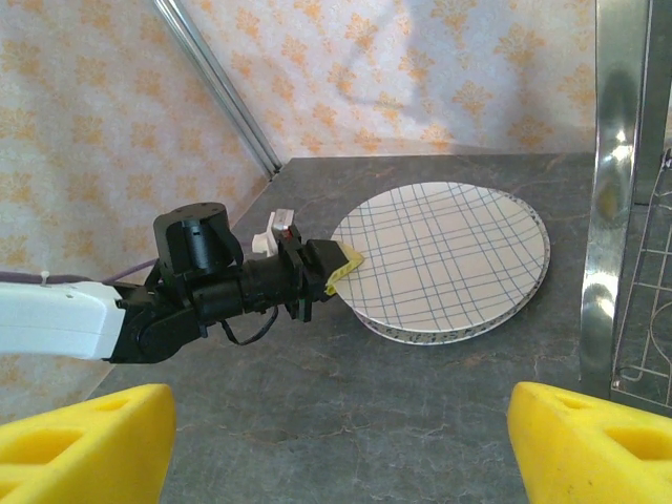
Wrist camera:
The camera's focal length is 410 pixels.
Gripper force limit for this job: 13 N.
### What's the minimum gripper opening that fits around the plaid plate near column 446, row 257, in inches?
8.7 inches

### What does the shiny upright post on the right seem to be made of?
Metal

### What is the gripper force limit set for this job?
13 N

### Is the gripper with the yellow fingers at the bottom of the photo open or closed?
It is open

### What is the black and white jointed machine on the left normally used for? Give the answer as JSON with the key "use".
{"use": "gripping and moving objects"}

